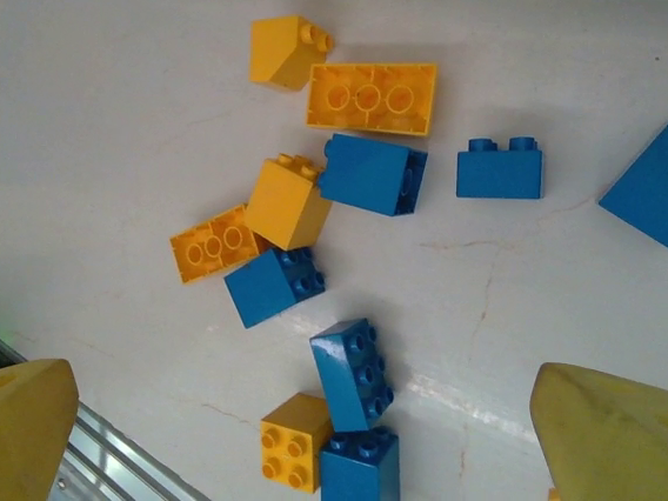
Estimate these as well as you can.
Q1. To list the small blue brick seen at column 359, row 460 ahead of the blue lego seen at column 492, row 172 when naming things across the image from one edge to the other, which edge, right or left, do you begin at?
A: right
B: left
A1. B

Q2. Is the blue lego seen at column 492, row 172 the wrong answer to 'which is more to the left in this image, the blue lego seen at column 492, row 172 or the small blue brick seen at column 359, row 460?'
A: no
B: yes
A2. B

